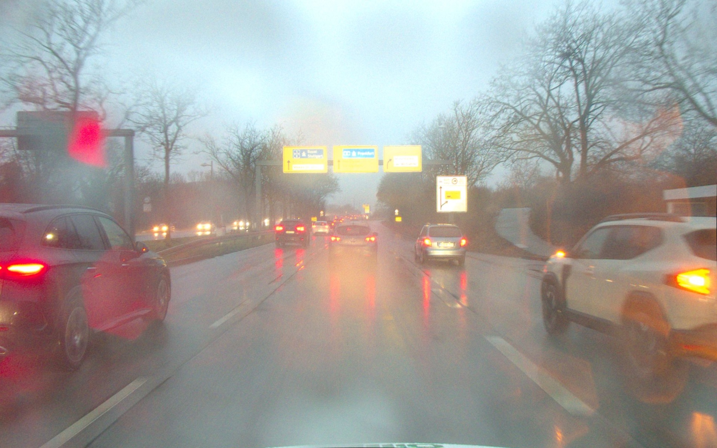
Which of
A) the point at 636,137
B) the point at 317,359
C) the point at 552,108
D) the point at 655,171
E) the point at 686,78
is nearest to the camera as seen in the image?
the point at 686,78

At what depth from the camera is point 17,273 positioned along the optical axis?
485 centimetres

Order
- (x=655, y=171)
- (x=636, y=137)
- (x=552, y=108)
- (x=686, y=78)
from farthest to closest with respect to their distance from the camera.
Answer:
(x=636, y=137) > (x=552, y=108) > (x=655, y=171) > (x=686, y=78)

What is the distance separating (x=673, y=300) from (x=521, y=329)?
12.7ft

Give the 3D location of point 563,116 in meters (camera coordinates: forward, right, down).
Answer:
(30.66, 10.13, -5.02)

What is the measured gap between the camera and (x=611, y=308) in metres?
6.81

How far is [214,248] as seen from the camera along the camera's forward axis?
32.1 meters

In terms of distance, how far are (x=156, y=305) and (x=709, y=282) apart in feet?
22.1

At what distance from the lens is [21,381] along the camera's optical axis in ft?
15.9

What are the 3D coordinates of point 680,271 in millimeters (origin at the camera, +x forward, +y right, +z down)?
(5490, 2875, 443)

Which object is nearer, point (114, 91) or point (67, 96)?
point (67, 96)

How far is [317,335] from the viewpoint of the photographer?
154 feet

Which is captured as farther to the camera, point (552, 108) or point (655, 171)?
point (552, 108)

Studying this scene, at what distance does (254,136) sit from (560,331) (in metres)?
40.7

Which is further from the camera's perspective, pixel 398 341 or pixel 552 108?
pixel 398 341

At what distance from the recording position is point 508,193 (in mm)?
46942

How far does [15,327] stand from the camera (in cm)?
477

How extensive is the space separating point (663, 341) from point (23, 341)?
5394 millimetres

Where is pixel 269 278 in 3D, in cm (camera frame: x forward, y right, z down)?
(4690, -736, 432)

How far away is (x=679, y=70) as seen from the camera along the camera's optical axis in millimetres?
17928

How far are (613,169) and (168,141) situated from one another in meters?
24.2

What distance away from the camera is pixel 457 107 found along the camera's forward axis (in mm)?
46871

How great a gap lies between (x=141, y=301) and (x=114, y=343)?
0.78m
